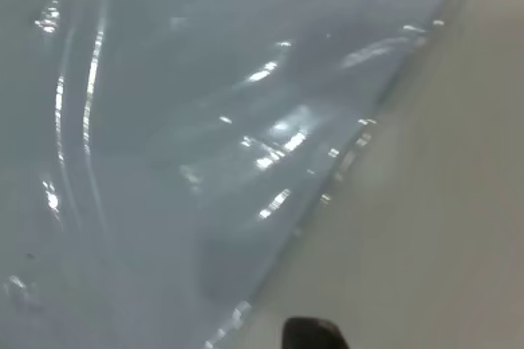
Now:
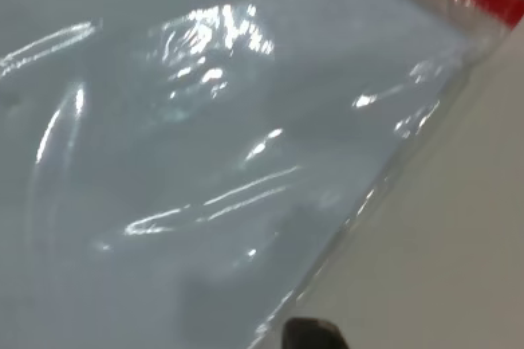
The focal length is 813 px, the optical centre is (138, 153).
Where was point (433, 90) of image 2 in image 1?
out of view
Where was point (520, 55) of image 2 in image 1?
out of view
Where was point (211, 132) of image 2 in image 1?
[226, 38]
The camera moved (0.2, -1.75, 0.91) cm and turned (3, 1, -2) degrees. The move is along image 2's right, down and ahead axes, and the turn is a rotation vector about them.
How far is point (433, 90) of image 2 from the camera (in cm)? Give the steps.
Same point in image 1: out of view, so can't triangulate
Estimated depth ≈ 27.4 cm
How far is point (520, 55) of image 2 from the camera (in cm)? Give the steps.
Same point in image 1: out of view, so can't triangulate
Estimated depth ≈ 27.0 cm
